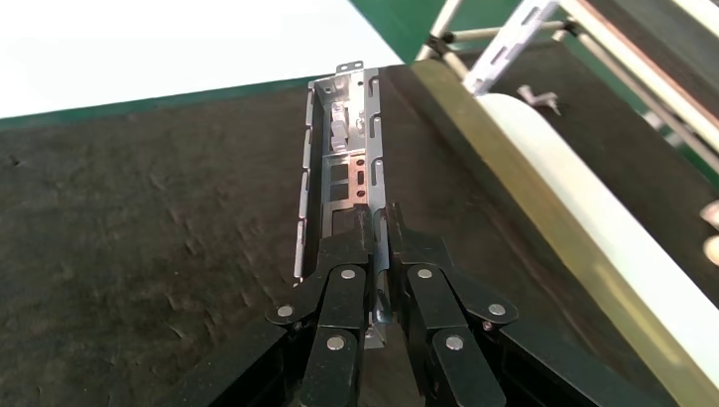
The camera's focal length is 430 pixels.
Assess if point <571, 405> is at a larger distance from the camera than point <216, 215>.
no
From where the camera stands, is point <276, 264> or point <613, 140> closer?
point <276, 264>
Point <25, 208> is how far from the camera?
7.8 in
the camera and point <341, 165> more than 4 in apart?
yes
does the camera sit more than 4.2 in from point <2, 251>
yes
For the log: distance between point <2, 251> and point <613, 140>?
55.9 in
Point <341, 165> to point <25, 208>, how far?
5.9 in
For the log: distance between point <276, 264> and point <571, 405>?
6.5 in
